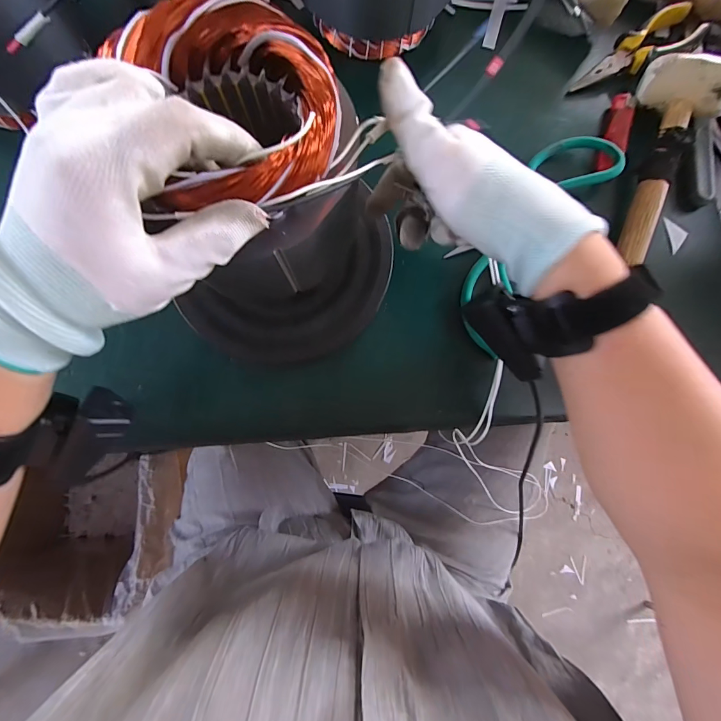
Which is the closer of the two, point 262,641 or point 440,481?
point 262,641

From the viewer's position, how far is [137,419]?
309 millimetres

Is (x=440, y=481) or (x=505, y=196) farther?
(x=440, y=481)

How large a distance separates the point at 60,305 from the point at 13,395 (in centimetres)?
6.3

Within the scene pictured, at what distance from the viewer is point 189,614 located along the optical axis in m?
0.267

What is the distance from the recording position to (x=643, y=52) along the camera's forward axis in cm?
35.7

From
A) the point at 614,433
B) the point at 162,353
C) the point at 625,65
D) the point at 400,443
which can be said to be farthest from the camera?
the point at 400,443

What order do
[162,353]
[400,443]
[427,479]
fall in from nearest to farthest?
[162,353], [427,479], [400,443]

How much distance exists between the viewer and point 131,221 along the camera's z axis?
0.526 feet

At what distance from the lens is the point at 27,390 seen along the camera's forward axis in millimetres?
192

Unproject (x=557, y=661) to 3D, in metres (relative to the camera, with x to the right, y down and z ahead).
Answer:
(0.157, 0.239, 0.286)

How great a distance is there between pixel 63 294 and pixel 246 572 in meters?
0.275

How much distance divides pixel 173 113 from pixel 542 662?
1.429 ft

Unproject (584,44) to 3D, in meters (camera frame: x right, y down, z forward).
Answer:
(0.241, -0.340, 0.387)

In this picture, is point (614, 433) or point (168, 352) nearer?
point (614, 433)

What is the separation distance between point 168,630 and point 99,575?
57.0cm

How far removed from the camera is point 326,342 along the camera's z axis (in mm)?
313

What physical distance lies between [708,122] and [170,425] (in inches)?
22.81

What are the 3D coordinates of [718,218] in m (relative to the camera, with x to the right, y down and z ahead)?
(0.349, -0.139, 0.351)

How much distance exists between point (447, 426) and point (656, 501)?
0.499ft

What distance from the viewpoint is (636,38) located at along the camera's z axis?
36.0 cm

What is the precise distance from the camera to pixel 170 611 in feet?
0.859

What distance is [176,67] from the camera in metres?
0.211
